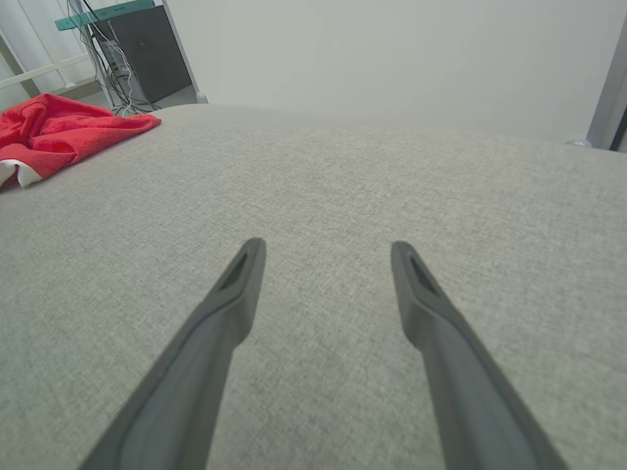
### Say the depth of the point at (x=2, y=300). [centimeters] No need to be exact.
18 centimeters.

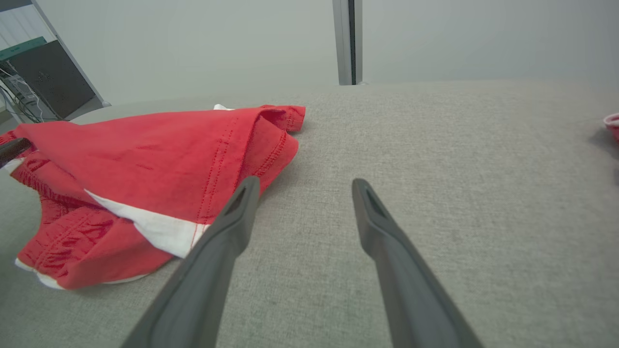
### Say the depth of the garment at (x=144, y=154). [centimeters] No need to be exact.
16 centimeters.

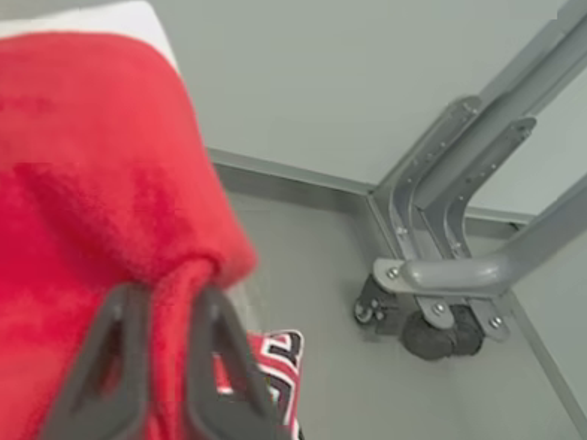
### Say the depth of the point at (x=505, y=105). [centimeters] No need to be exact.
88 centimeters.

